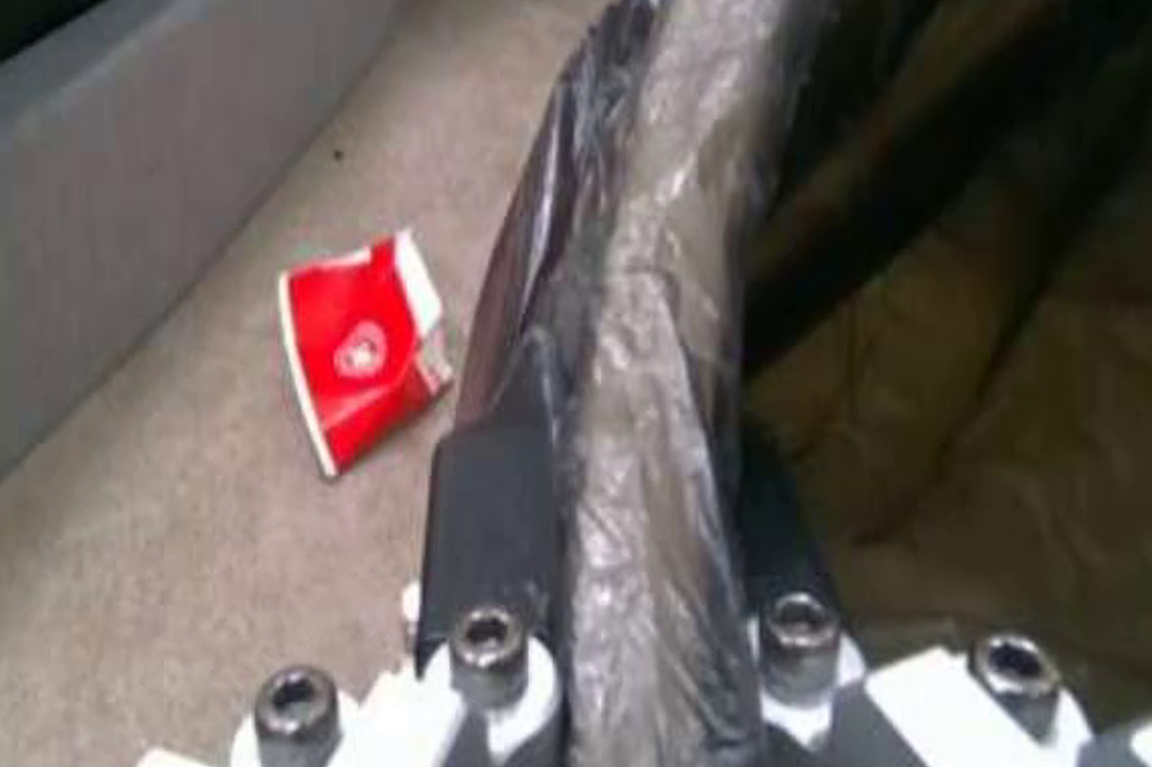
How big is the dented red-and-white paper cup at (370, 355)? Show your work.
Real span ≈ 12.4 cm
Endpoints: (336, 258), (395, 426)
Span in the image = sqrt((395 - 336)^2 + (426 - 258)^2) = 178 px
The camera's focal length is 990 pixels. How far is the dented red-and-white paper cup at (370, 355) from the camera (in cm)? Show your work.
Distance = focal length * real span / span in the image = 990 * 12.4 / 178 = 69.0 cm
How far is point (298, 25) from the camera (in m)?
0.809
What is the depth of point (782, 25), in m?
0.126
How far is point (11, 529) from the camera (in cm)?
57.8
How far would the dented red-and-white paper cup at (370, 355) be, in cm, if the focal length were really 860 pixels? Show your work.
Distance = focal length * real span / span in the image = 860 * 12.4 / 178 = 59.9 cm
